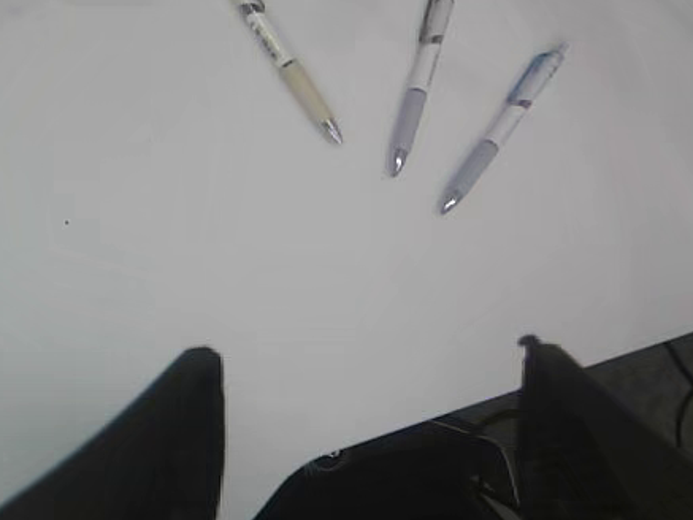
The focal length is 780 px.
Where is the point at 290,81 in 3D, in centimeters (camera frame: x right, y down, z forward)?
(-3.1, -10.1, 43.4)

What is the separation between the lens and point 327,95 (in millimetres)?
447

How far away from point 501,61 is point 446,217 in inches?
4.42

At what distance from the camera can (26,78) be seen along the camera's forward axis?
397 millimetres

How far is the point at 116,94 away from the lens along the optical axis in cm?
40.9

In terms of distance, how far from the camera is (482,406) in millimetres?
467

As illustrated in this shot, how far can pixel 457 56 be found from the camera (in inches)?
18.78

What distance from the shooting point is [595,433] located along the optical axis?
0.302ft

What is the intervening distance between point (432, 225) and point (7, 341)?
232 millimetres

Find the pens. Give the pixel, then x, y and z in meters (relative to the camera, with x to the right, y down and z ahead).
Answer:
[422,72], at (0.046, -0.113, 0.463)

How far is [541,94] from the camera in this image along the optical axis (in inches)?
19.40

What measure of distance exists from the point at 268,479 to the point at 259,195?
14.7 centimetres

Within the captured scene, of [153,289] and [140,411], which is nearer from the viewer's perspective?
[140,411]

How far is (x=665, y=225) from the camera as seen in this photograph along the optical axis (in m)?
0.509

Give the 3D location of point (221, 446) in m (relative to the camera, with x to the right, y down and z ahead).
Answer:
(-0.019, 0.028, 0.120)

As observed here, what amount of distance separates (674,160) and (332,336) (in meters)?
0.267

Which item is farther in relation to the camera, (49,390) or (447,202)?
(447,202)

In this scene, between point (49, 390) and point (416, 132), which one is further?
point (416, 132)
